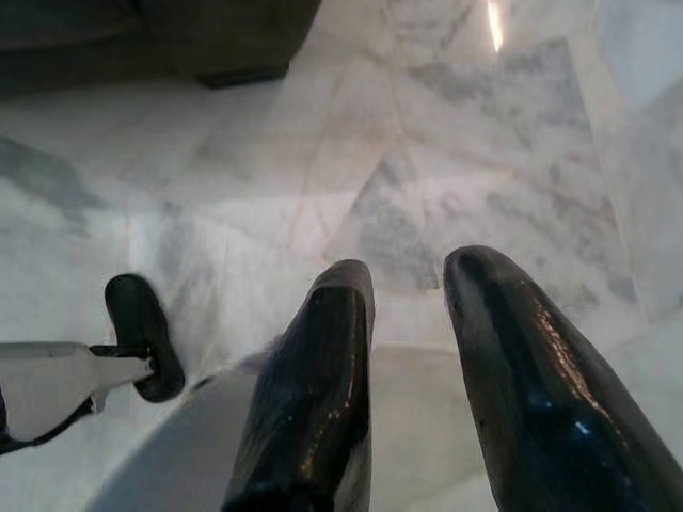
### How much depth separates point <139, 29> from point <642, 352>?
27.6 cm.

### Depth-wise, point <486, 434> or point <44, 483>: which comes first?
Point <486, 434>.

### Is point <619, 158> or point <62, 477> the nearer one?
Point <62, 477>.

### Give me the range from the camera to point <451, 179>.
69.3 cm.

